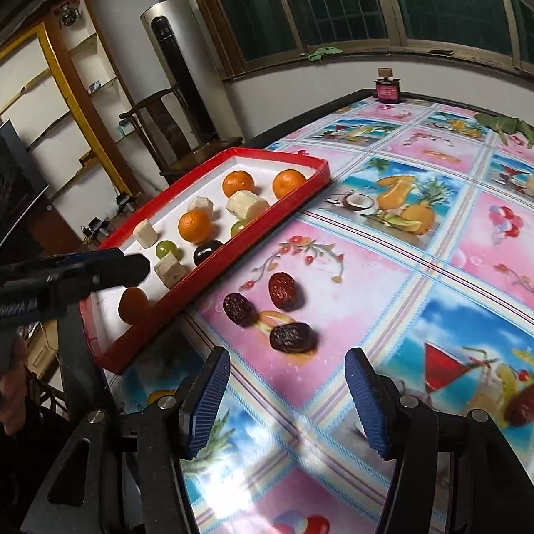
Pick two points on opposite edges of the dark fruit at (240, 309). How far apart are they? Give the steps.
Physical size ≈ 1.9 cm
Edge pixels: (230, 319), (249, 301)
Size in the image = √((249 - 230)² + (319 - 301)²) = 26 px
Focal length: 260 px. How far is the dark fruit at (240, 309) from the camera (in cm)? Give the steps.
Distance = focal length × physical size / size in the image = 260 × 1.9 / 26 = 19.0 cm
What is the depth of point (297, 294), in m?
0.190
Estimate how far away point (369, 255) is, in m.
0.193
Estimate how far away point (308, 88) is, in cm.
124.6
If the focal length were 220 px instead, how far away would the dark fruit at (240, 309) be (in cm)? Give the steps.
Distance = focal length × physical size / size in the image = 220 × 1.9 / 26 = 16.1 cm
